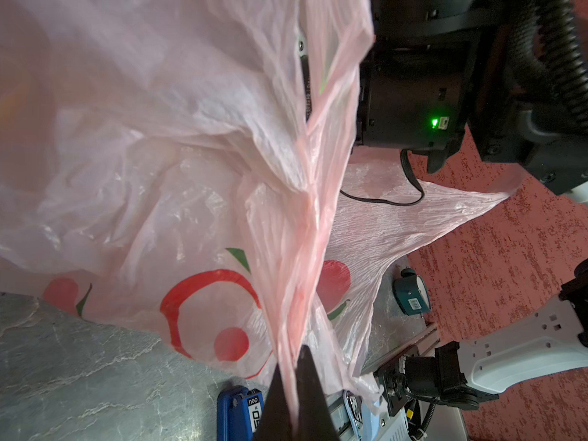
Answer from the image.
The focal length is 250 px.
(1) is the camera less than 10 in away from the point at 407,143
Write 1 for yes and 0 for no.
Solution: 1
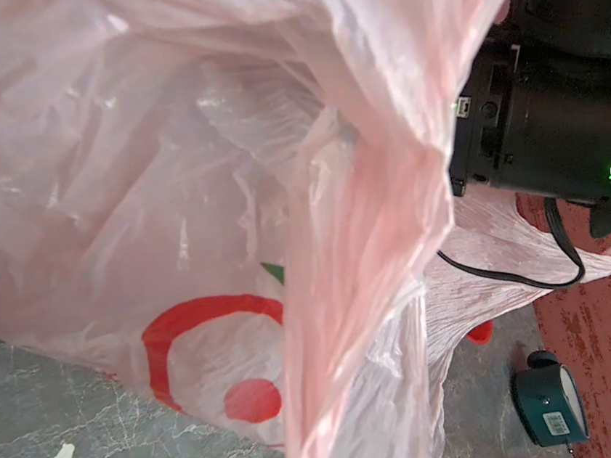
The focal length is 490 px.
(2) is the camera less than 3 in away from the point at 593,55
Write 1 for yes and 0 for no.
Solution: 0
